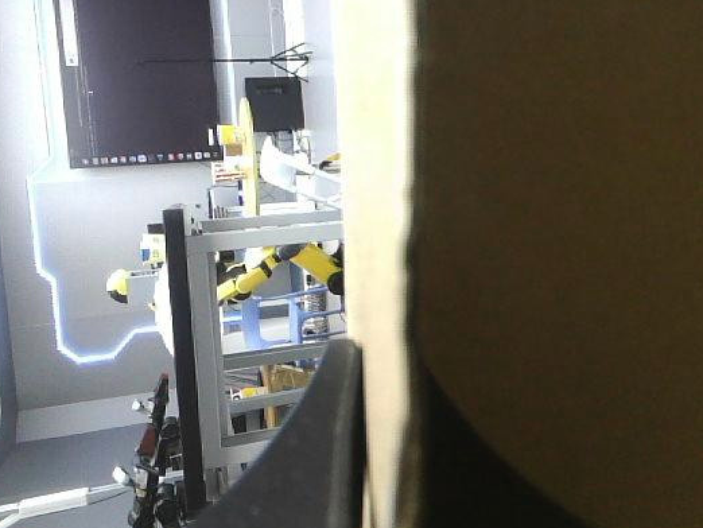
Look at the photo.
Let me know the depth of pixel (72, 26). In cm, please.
549.4 cm
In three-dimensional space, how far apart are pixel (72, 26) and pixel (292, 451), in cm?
621.6 cm
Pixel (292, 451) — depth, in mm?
83 mm
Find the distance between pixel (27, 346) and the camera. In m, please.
6.201 m
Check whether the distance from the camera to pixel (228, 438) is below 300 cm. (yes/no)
yes
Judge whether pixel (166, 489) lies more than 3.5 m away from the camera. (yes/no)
no
